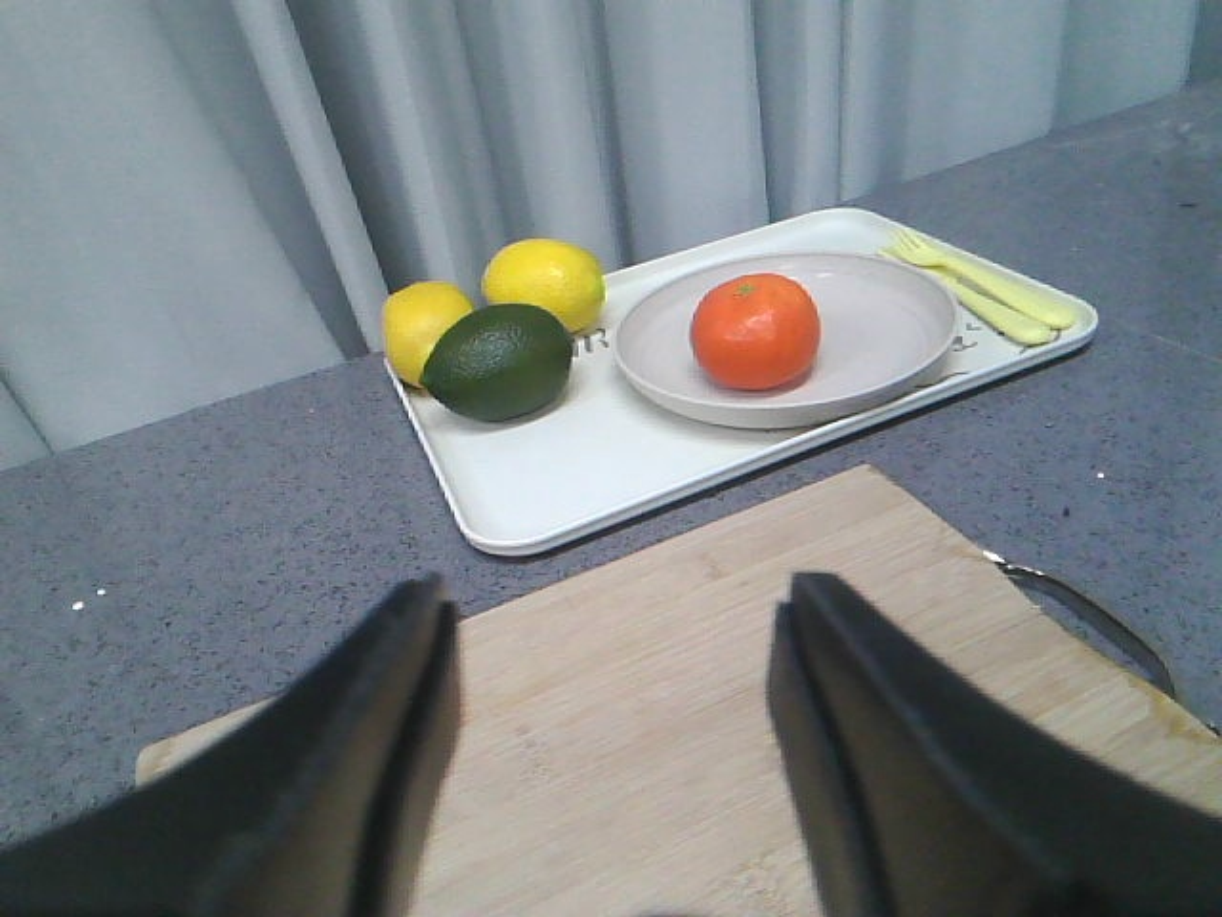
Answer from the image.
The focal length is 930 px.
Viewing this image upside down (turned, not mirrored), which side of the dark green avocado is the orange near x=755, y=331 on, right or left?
left
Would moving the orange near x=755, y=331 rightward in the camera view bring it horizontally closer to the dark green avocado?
no
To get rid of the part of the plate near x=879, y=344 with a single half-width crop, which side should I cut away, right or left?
right
